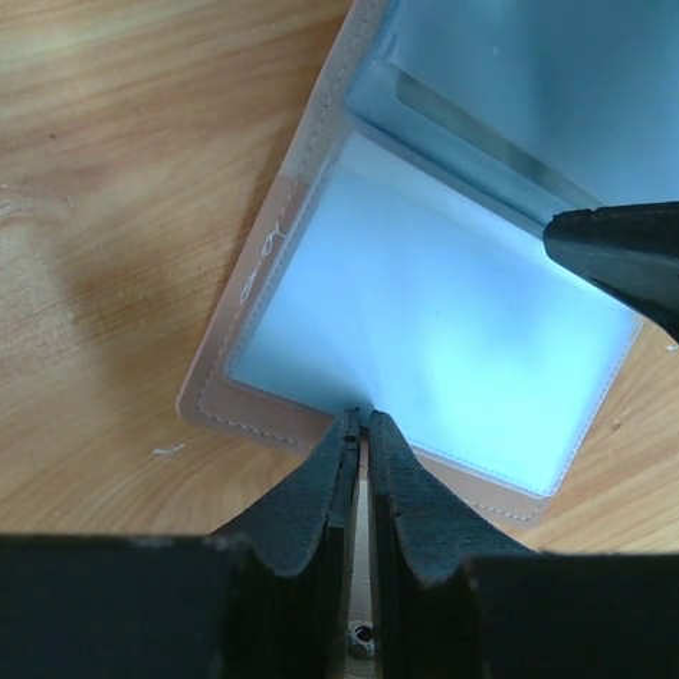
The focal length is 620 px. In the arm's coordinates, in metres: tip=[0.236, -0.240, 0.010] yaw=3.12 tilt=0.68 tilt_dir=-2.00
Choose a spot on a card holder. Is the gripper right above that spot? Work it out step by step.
Card holder: at (399, 308)
Where the gripper would land: (353, 415)
Error right in the image ≈ 0.008 m
Error up in the image ≈ 0.028 m
Image right, in the arm's axes = (cos(yaw), sin(yaw)) = (cos(3.12), sin(3.12)) = (-1.000, 0.022)
Image up, in the arm's axes = (-sin(yaw), cos(yaw)) = (-0.022, -1.000)
Move = error right × image right + error up × image up = 0.008 × (-1.000, 0.022) + 0.028 × (-0.022, -1.000) = (-0.009, -0.028) m
New position = tip + move = (0.236, -0.240) + (-0.009, -0.028) = (0.227, -0.268) m
Distance to move = √((-0.009)² + (-0.028)²) = 0.029 m
Lined up (within 0.02 m)? 0.029 ≥ 0.02, so no
